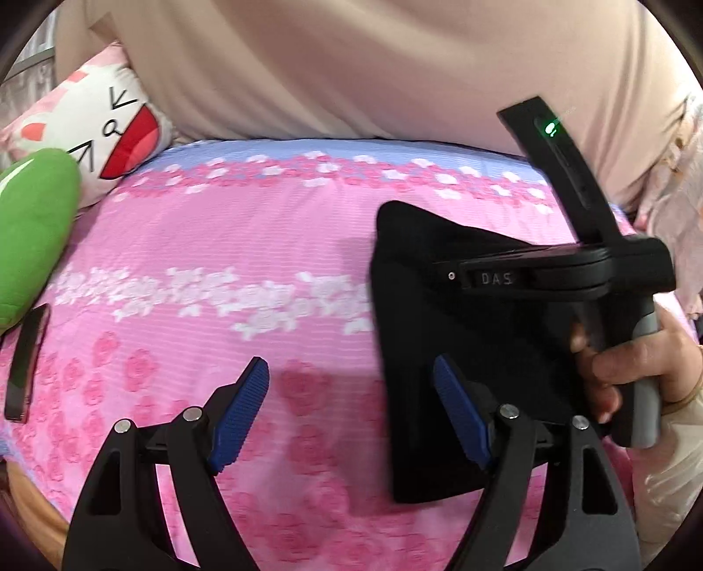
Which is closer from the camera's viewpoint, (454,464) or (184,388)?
(454,464)

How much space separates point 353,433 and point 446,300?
0.124 metres

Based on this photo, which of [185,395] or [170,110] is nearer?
[185,395]

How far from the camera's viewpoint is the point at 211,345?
18.7 centimetres

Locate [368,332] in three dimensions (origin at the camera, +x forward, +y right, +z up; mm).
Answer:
(204, 15, -36)

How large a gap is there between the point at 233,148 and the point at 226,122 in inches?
2.61

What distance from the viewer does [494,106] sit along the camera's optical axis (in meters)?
0.358

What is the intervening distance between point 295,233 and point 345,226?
56mm

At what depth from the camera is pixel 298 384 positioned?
0.568ft

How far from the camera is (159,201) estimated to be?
1.114 ft

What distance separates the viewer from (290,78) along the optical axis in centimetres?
37.2

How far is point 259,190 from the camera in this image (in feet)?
1.149

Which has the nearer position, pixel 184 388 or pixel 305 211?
pixel 184 388

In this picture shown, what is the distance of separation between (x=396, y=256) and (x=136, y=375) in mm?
249

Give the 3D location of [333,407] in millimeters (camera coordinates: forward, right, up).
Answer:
(163, -10, -79)

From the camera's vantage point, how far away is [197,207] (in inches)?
12.70

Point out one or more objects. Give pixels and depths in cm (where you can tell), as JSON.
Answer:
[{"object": "pink flowered bed", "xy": [220, 264], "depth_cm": 24.8}, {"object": "black pants", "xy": [466, 352], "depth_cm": 17.7}, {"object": "green plush", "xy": [31, 233]}, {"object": "white cartoon-face pillow", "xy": [92, 128]}, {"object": "beige curtain", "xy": [352, 66], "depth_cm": 33.6}]

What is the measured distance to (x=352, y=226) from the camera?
0.975 ft
